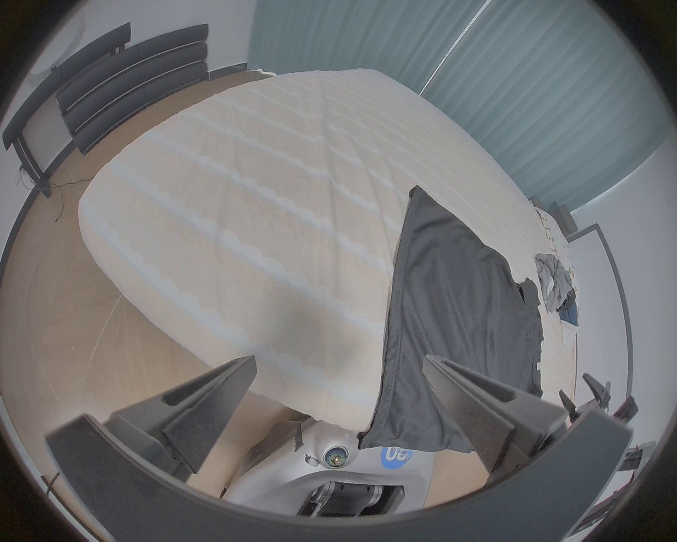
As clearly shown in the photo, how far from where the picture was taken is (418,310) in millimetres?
220

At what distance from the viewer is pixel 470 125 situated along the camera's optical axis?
3.121 ft

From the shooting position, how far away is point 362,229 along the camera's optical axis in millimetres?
235

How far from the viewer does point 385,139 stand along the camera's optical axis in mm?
350

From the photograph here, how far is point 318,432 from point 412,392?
0.117m

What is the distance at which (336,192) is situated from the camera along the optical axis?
0.241 metres

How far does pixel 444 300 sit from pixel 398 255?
0.096 m

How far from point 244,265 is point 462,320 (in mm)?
303

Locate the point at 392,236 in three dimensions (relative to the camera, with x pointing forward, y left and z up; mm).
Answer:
(250, -78, 48)

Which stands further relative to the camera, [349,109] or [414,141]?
[414,141]

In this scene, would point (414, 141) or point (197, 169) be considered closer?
point (197, 169)

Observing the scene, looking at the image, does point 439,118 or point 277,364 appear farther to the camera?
point 439,118

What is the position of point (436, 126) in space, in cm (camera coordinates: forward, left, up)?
(56.1, -39.8, 57.7)

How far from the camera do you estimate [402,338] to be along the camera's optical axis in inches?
7.91

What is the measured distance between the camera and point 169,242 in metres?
0.152

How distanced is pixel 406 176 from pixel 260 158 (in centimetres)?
26.3

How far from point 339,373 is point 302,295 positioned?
89 millimetres

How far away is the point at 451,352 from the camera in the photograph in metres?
0.214

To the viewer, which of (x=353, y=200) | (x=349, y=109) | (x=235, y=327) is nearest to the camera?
(x=235, y=327)

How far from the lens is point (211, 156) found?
0.650ft

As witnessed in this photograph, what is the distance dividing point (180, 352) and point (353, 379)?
7.32 inches

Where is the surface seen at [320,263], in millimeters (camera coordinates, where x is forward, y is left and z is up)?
(201, 19, 8)

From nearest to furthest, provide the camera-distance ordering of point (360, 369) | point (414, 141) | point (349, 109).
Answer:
1. point (360, 369)
2. point (349, 109)
3. point (414, 141)
